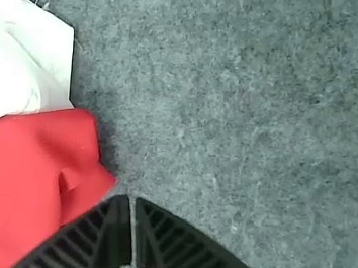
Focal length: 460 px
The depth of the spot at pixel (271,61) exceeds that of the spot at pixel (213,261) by 14.7 cm.
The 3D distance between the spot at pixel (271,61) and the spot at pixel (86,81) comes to 10.2 cm.
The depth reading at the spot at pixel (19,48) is 23.2 cm.
